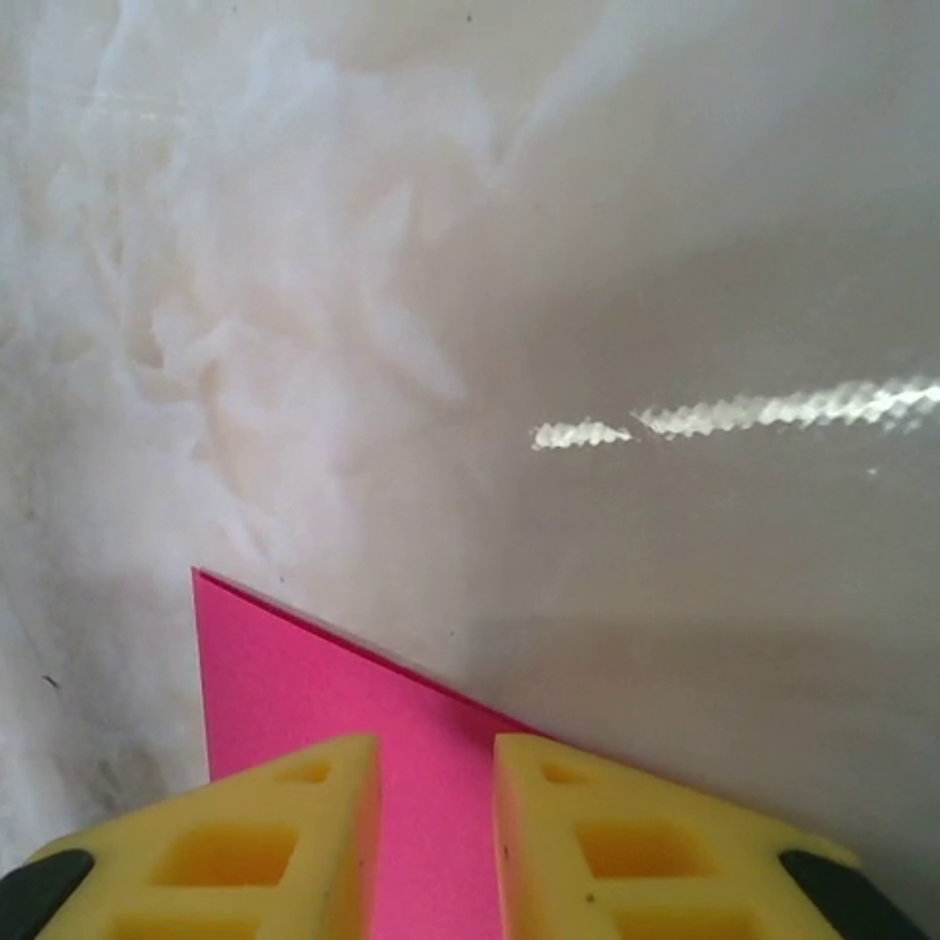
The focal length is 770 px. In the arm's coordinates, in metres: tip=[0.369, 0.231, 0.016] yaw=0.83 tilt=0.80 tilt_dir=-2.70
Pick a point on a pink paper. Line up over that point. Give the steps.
Pink paper: at (288, 686)
Where the gripper would land: (473, 750)
Error right in the picture ≈ -0.040 m
Error up in the picture ≈ -0.004 m
Picture right, in the arm's axes = (cos(yaw), sin(yaw)) = (cos(0.83), sin(0.83)) = (0.675, 0.738)
Picture up, in the arm's axes = (-sin(yaw), cos(yaw)) = (-0.738, 0.675)
Move = error right · picture right + error up · picture up = -0.040 · (0.675, 0.738) + (-0.004) · (-0.738, 0.675) = (-0.024, -0.032) m
New position = tip + move = (0.369, 0.231) + (-0.024, -0.032) = (0.345, 0.199) m
Distance to move = √((-0.024)² + (-0.032)²) = 0.040 m
Lined up before the move (within 0.02 m)? 0.040 ≥ 0.02, so no
